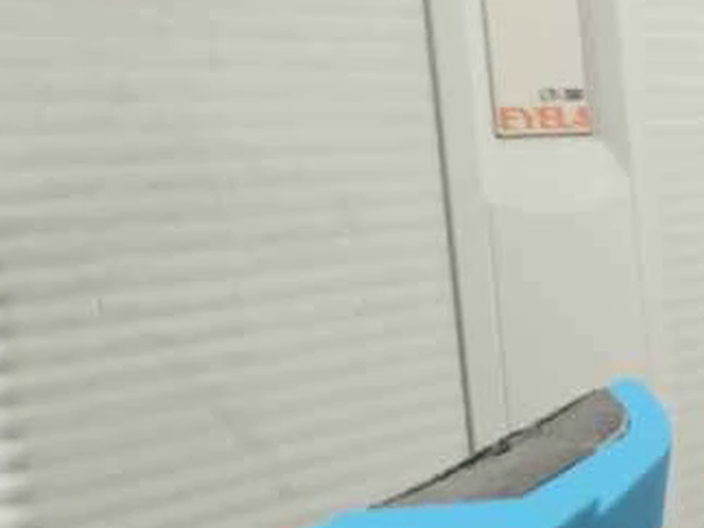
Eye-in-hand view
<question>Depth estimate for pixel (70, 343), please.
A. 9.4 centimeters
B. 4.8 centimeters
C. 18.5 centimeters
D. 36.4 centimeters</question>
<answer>C. 18.5 centimeters</answer>
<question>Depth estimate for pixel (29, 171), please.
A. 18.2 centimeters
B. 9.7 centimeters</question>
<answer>A. 18.2 centimeters</answer>
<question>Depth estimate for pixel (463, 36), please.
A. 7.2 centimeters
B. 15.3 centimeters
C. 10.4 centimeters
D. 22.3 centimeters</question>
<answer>D. 22.3 centimeters</answer>
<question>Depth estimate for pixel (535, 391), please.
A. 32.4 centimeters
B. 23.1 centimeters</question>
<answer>B. 23.1 centimeters</answer>
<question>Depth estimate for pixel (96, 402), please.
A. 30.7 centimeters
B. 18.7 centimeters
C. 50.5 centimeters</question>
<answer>B. 18.7 centimeters</answer>
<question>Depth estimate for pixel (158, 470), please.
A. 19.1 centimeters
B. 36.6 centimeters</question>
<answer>A. 19.1 centimeters</answer>
